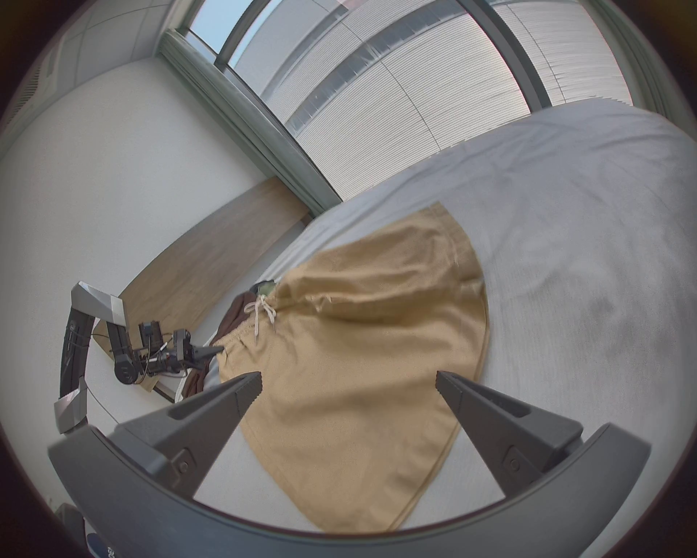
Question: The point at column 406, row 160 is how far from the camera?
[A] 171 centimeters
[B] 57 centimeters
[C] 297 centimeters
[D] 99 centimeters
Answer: [D] 99 centimeters

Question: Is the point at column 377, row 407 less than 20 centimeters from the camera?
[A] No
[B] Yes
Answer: [B] Yes

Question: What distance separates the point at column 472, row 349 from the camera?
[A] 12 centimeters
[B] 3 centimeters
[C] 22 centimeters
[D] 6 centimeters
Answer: [A] 12 centimeters

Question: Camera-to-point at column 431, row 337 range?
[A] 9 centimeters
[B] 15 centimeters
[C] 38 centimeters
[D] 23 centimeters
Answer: [B] 15 centimeters

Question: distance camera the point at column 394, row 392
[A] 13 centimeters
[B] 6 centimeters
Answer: [A] 13 centimeters

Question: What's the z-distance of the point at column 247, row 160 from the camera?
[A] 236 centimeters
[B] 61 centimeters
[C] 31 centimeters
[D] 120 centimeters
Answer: [D] 120 centimeters

